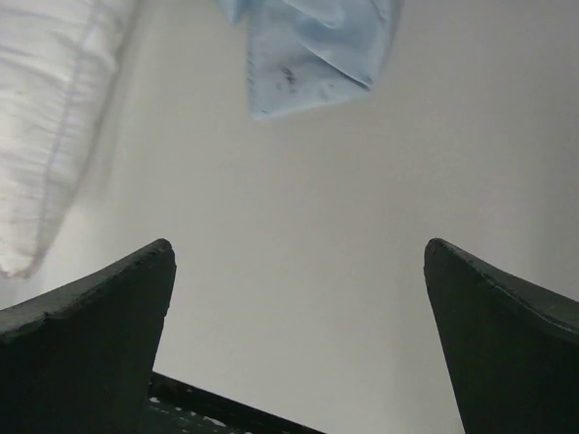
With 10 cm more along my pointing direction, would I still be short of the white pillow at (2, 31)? yes
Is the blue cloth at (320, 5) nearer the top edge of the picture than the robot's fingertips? yes
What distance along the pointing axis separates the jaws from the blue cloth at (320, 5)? 29.9 cm
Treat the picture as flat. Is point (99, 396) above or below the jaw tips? below
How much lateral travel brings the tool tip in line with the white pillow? left by 26.8 cm
